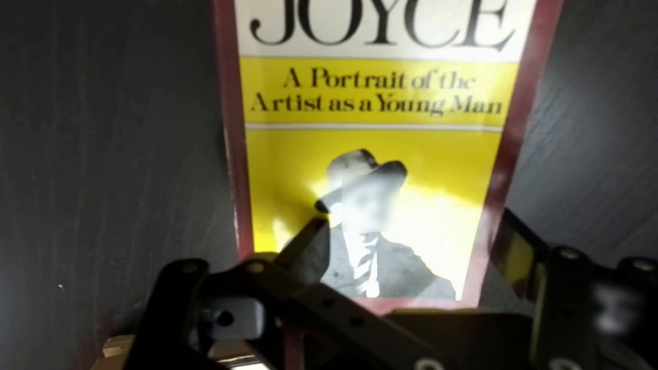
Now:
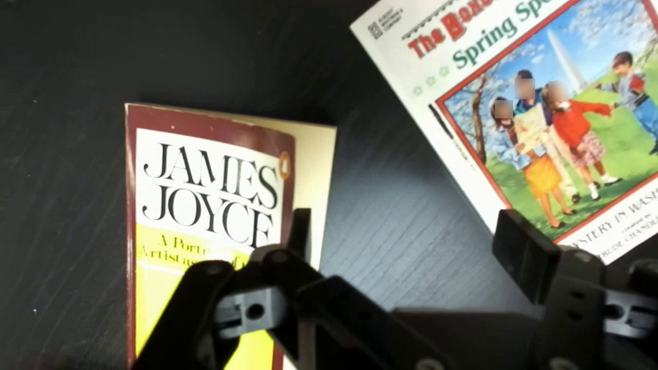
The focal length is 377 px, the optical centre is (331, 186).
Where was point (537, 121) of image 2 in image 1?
out of view
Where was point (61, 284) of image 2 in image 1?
[74, 246]
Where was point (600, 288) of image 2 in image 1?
on the gripper
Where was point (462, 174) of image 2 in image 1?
out of view
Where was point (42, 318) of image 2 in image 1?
[74, 292]
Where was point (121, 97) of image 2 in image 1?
out of view
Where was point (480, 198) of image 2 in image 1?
out of view
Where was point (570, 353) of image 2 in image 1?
on the gripper
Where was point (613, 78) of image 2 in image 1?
out of view
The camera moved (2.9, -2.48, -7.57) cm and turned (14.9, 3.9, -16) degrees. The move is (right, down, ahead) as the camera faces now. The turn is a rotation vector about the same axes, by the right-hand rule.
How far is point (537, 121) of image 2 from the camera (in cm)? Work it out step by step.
Match in image 1: out of view, so can't triangulate
Depth ≈ 19.6 cm
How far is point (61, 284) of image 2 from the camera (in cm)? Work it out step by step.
Match in image 1: (74, 246)
Lens distortion: small
Without the rotation = (74, 246) rotated by (-14.9, -3.9, 16) degrees = (-3, 270)
Parallax in x = -3 - 61 = -64 px
Pixels from centre = -3 - 331 = -334 px
Depth = (focal length * move right - pixels from centre * move ahead) / parallax = (377 * 2.9 - (-334) * (-7.57)) / (-64) = (1093.3 - 2528.38) / (-64) = -1435.08 / (-64) = 22.4 cm
